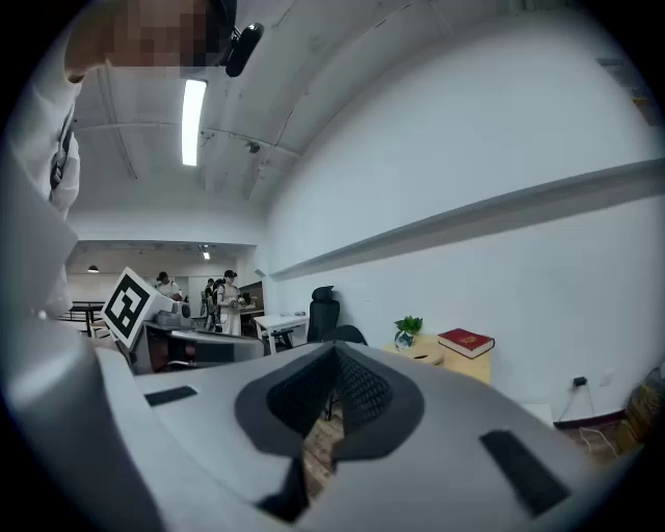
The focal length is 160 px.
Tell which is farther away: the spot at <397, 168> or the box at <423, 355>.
the spot at <397, 168>

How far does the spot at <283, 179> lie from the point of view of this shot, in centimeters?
263.8 centimeters

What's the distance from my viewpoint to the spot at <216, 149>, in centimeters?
171.0 centimeters

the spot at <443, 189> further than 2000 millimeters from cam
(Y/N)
N

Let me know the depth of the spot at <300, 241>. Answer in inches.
78.9 inches

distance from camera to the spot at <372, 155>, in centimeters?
114.4 centimeters

